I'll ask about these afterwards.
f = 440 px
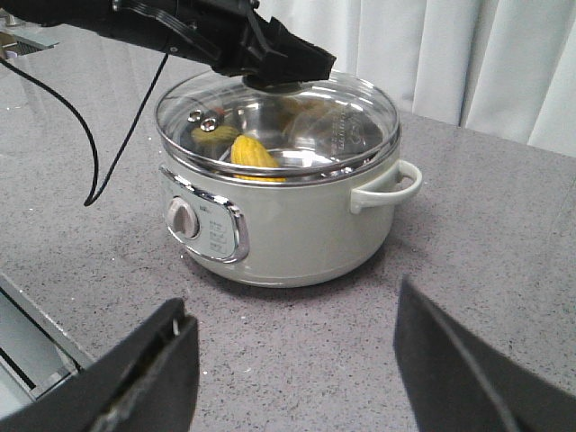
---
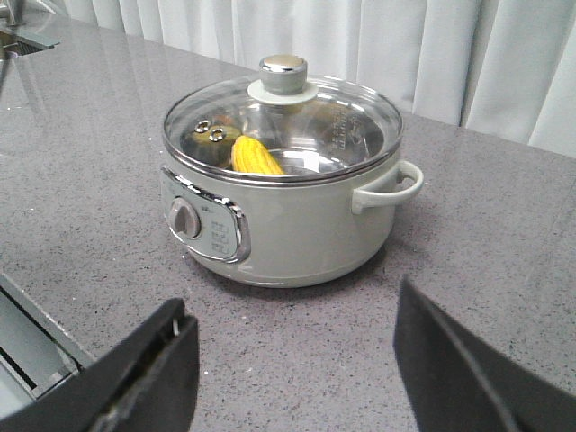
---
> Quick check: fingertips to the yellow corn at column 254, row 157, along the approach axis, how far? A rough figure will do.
36 cm
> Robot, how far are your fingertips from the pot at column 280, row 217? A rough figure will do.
25 cm
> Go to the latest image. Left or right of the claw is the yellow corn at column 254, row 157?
Left
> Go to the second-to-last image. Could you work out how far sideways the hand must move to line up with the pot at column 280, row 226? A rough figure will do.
Left by 1 cm
